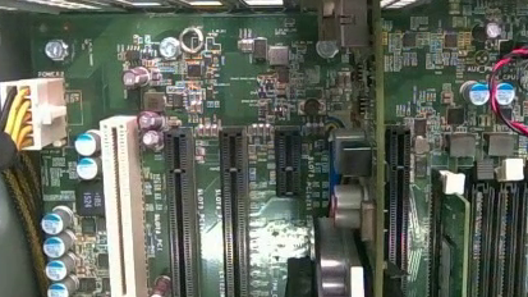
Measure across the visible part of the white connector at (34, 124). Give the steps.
Real span ~ 2.3 cm
Edges: (31, 80), (37, 149)
Apparent span = sqrt((37 - 31)**2 + (149 - 80)**2) = 69 px
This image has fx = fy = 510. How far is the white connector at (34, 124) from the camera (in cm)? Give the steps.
Depth = focal length * real span / apparent span = 510 * 2.3 / 69 = 17.0 cm
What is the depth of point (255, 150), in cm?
19.3
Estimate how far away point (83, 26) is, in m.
0.18
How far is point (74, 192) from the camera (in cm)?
19.0
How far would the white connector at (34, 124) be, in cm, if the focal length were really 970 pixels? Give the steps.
Depth = focal length * real span / apparent span = 970 * 2.3 / 69 = 32.3 cm
